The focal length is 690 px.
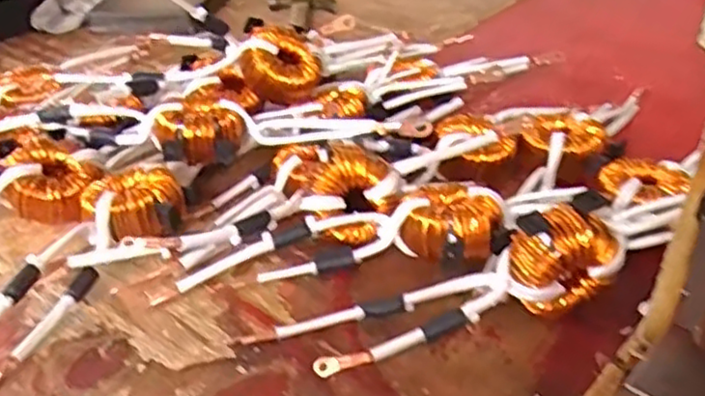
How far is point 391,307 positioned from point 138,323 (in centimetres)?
18.8

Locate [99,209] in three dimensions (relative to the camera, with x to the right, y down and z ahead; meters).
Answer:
(-0.199, 0.009, 0.546)

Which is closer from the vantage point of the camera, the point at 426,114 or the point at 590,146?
the point at 590,146

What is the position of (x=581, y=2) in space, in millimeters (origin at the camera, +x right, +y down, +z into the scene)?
(333, -284, 1005)

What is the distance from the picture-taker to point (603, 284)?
1.633 feet

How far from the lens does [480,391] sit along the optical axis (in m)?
0.462

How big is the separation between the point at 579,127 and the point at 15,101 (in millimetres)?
556

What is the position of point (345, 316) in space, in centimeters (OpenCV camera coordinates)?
(-0.5, 8.5, 49.9)

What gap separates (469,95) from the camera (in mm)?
771

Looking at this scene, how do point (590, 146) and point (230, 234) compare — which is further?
point (590, 146)

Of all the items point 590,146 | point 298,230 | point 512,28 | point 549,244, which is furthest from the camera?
point 512,28

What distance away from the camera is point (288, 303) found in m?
0.536

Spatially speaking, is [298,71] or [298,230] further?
[298,71]

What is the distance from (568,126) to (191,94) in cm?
35.7

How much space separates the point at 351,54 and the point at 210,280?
30.2 cm

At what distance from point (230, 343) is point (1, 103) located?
1.290ft

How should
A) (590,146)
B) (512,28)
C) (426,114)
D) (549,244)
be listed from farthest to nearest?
1. (512,28)
2. (426,114)
3. (590,146)
4. (549,244)

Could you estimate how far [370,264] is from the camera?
1.809 ft

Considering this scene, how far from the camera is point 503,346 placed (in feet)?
1.615

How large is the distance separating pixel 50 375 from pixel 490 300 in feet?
1.005

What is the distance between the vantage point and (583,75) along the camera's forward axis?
0.796 m

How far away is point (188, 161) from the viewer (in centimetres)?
59.3

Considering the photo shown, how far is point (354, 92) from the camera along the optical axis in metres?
0.671
